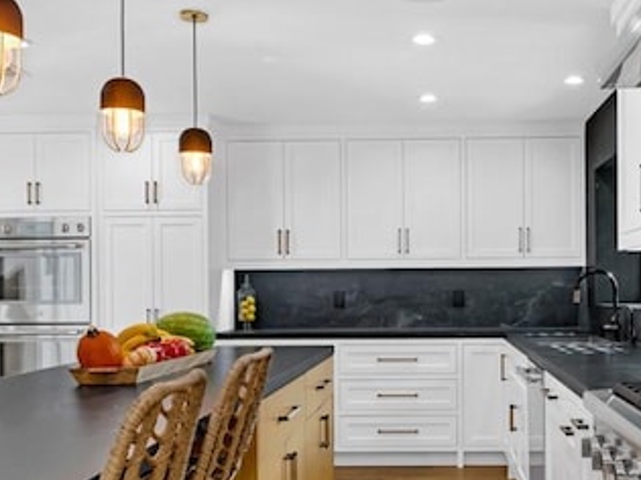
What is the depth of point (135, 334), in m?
2.938
